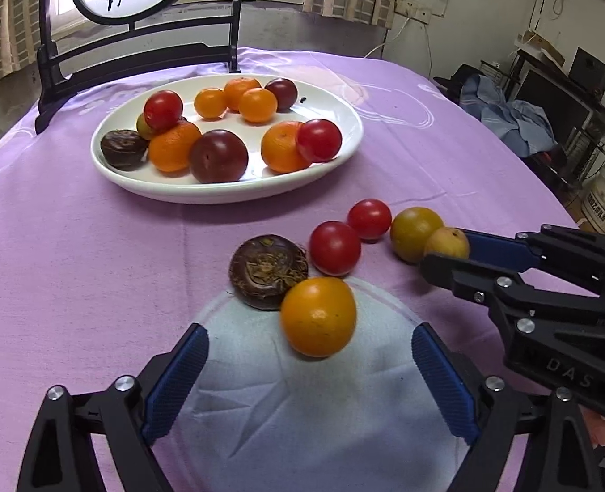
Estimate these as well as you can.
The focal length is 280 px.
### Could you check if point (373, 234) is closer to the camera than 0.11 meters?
no

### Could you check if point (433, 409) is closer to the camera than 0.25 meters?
yes

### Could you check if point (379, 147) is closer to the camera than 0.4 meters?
yes

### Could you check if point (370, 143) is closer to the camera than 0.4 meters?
yes

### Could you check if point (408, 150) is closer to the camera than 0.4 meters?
yes

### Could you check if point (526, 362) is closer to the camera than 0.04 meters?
no

